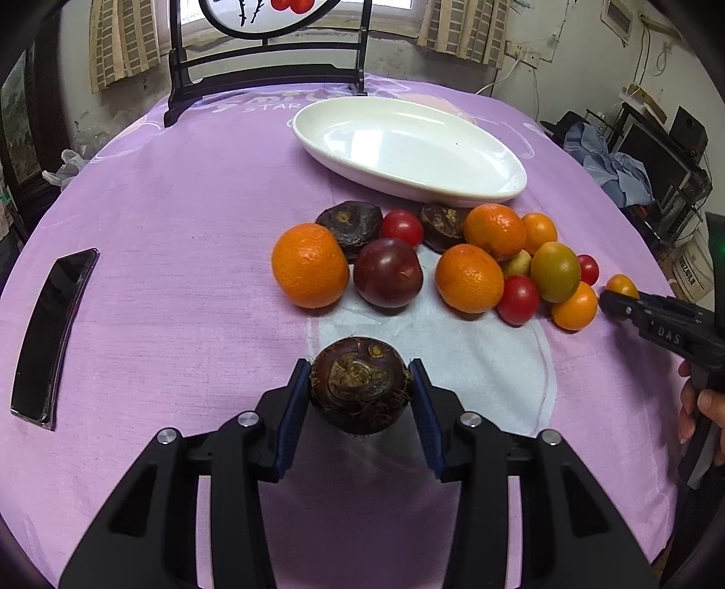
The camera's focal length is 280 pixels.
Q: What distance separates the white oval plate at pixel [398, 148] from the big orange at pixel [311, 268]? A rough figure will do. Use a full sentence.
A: distance from the white oval plate at pixel [398, 148] to the big orange at pixel [311, 268] is roughly 9 inches
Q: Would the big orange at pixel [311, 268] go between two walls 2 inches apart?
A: yes
